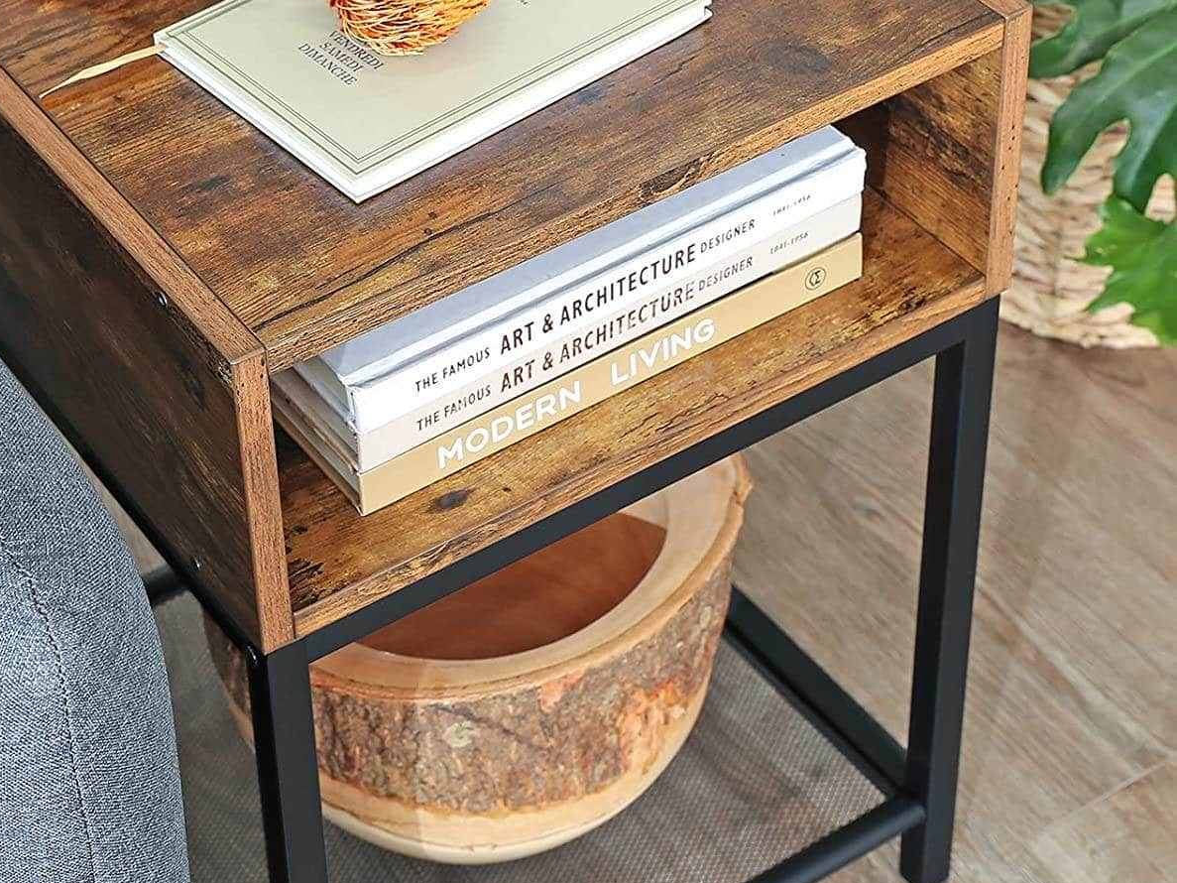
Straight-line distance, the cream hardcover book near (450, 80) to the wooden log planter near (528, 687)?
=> Roughly 0.35 m.
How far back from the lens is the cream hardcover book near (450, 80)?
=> Approximately 1.53 m.
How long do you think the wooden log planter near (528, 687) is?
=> Best guess, 0.26 m.
